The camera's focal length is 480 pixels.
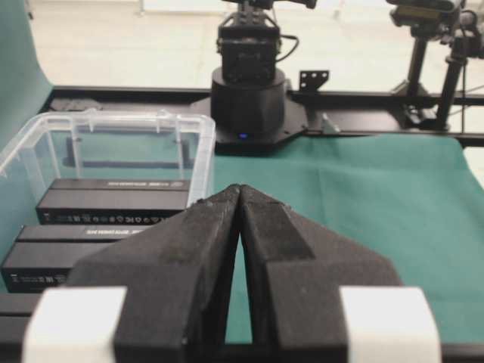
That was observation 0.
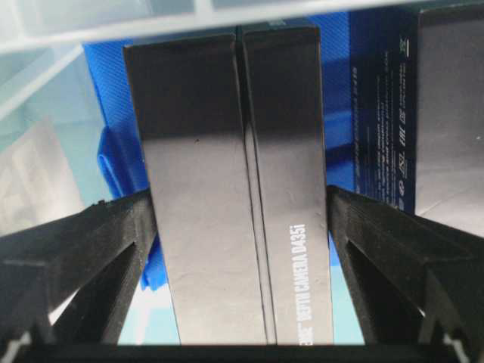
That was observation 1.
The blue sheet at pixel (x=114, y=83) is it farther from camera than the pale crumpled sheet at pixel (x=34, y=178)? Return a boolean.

true

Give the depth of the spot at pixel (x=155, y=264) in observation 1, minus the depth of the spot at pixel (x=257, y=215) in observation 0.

12.8 cm

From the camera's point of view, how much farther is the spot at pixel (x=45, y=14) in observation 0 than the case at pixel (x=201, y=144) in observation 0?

369.2 cm

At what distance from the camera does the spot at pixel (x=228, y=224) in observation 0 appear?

13.7 cm

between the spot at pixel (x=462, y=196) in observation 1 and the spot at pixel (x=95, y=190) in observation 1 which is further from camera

the spot at pixel (x=95, y=190) in observation 1

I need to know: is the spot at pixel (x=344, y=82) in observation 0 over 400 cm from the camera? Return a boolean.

false

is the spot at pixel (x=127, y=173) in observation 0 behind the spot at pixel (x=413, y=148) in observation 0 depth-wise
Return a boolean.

false

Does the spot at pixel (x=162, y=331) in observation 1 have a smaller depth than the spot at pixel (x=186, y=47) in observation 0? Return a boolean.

true

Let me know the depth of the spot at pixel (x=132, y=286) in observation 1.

14.3 cm

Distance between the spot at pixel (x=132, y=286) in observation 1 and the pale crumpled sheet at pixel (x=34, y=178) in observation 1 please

4.8 cm

